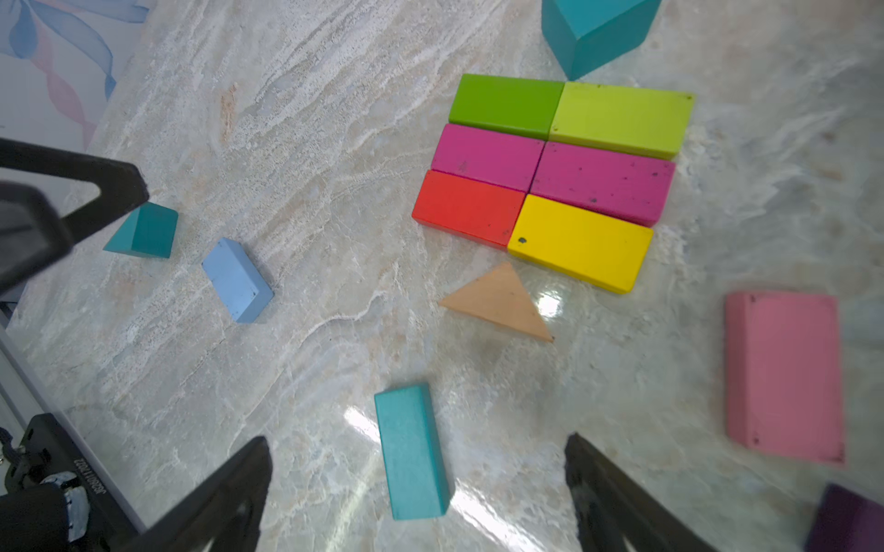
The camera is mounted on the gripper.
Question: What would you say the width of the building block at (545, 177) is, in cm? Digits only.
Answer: 3.1

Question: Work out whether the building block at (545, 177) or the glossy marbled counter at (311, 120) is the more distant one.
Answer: glossy marbled counter

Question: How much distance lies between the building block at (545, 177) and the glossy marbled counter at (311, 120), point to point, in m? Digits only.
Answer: 0.188

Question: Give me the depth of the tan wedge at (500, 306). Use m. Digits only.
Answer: 0.150

